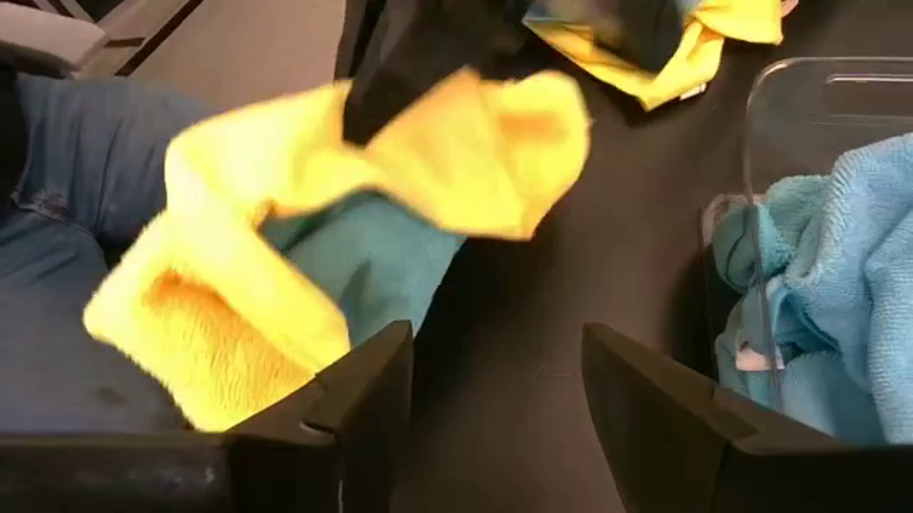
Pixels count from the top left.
Prompt: To reach the yellow cloth near column 204, row 305, which way would the soft blue towel near column 835, row 220 need to slide across the image, right or left?
Response: Left

Prompt: gripper goes 4 cm forward, fingertips short of the soft blue towel near column 835, row 220? (Y/N)
Response: Y

Prompt: In the image, is the yellow cloth near column 204, row 305 up or down from the soft blue towel near column 835, row 220?
Response: Down

